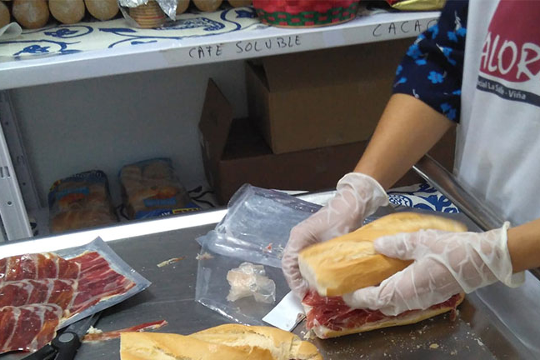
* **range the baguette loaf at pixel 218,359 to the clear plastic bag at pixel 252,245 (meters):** 0.239
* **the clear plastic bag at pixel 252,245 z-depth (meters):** 0.994
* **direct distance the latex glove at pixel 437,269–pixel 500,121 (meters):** 0.184
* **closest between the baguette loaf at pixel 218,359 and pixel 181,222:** baguette loaf at pixel 218,359
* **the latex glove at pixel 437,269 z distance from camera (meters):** 0.797
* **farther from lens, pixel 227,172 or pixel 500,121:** pixel 227,172
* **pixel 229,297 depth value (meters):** 0.901
